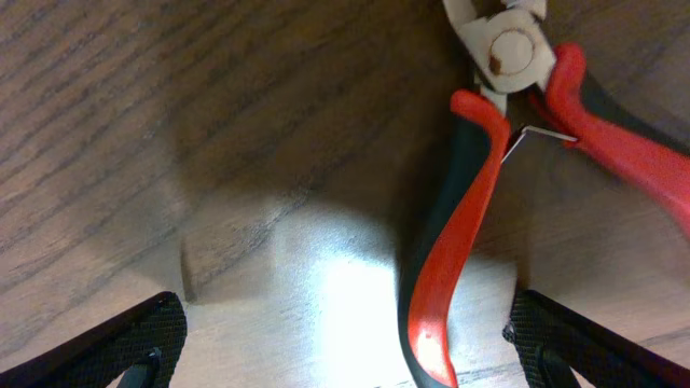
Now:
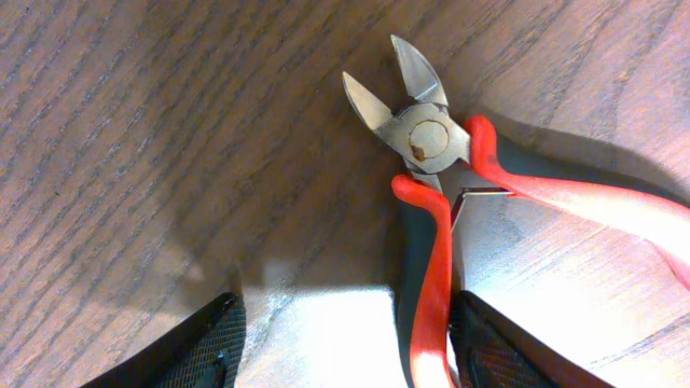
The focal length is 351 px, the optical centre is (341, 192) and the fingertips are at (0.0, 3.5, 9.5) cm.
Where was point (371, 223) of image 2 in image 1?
[414, 139]
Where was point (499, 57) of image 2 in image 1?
out of view
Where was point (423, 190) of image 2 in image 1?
[487, 107]
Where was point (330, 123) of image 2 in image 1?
[405, 14]
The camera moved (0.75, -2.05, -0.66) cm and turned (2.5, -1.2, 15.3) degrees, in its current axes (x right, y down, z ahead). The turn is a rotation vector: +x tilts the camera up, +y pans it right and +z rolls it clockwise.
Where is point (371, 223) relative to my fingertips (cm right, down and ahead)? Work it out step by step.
In image 1: (414, 139)
Lens distortion: small
Corrected for the turn = (414, 139) rotated by (-2.5, 1.2, -15.3) degrees = (407, 136)
Disparity in y = 136 - 223 = -87 px
Pixels from centre = 136 - 192 = -56 px
Depth = (focal length * move down - pixels from centre * move ahead) / disparity = (351 * (-2.05) - (-56) * (-0.66)) / (-87) = (-719.55 - 36.96) / (-87) = -756.51 / (-87) = 8.7 cm
Right of the camera = (x - centre x) * depth / focal length = (371 - 341) * 8.7 / 351 = 0.7 cm
Down from the camera = (y - centre y) * depth / focal length = (223 - 192) * 8.7 / 351 = 0.8 cm
From the fingertips = (right, down, depth) - fingertips = (0.7, 0.8, 8.7) - (0.0, 3.5, 9.5) = (0.7, -2.7, -0.8) cm
Between the fingers? no
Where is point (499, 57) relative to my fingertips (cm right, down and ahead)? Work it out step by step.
In image 1: out of view, so can't triangulate
Depth by eye ≈ 7.7 cm
Right of the camera = (x - centre x) * depth / focal length = (499 - 341) * 7.7 / 351 = 3.5 cm
Down from the camera = (y - centre y) * depth / focal length = (57 - 192) * 7.7 / 351 = -3.0 cm
From the fingertips = (right, down, depth) - fingertips = (3.5, -3.0, 7.7) - (0.0, 3.5, 9.5) = (3.5, -6.5, -1.8) cm
Between the fingers? no
